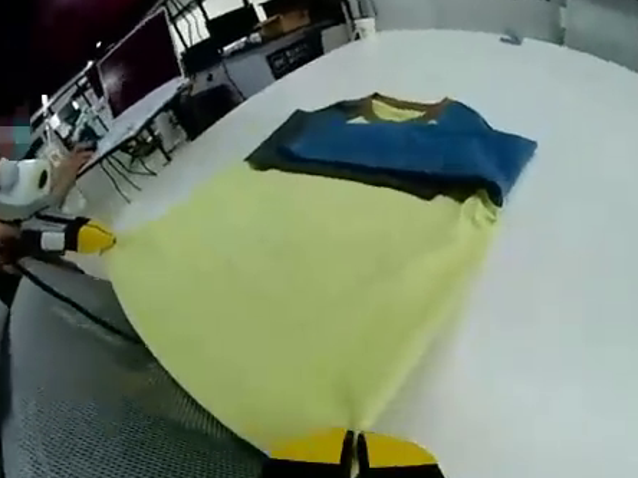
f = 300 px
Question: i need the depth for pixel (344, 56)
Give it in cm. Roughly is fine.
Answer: It's roughly 73 centimeters from the lens.

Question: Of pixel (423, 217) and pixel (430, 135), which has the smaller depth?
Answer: Pixel (423, 217) is closer to the camera.

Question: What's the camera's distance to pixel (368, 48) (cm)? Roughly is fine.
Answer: That's 75 centimeters.

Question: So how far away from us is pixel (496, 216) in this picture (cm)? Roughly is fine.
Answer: Maybe 24 centimeters.

